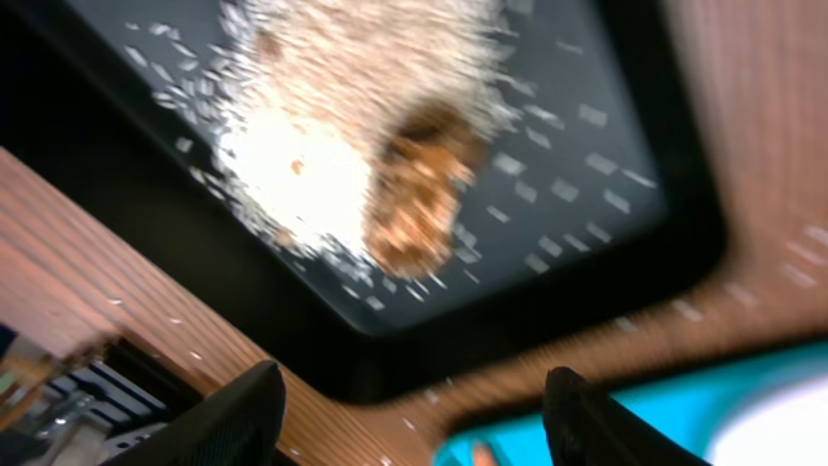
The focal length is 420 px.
Q: What's the planar correction from the current tool axis to the rice near (375,57)? Report lengths in inches. Just the number. Positive means left and up.
A: (0.5, 2.5)
Q: How far ahead of the fingertips, along the gripper's axis, is the rice near (375,57)? Report lengths in inches. Just the number.
A: 3.4
Q: What is the two-direction offset between the gripper axis and the black tray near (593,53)? Report lengths in inches. Just the number. Count left and up as positive.
A: (-2.4, 2.5)
Q: how far away is the black tray from the camera in this shot
Report lengths in inches. Just the number.
A: 5.6
